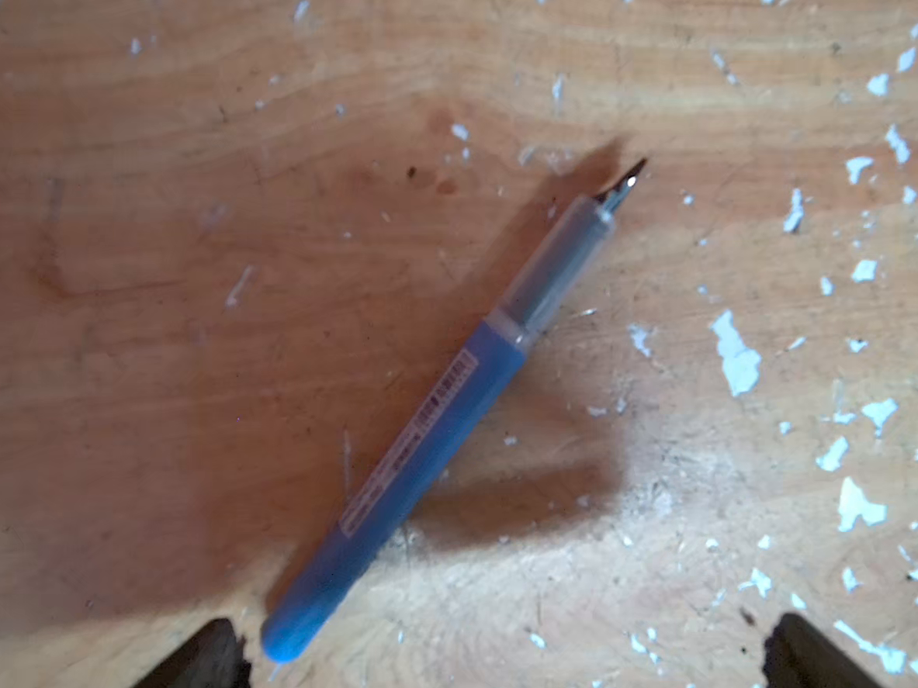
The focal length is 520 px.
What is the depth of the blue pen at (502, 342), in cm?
10.2
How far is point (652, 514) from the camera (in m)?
0.128
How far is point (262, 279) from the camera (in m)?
0.103
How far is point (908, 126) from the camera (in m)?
0.121
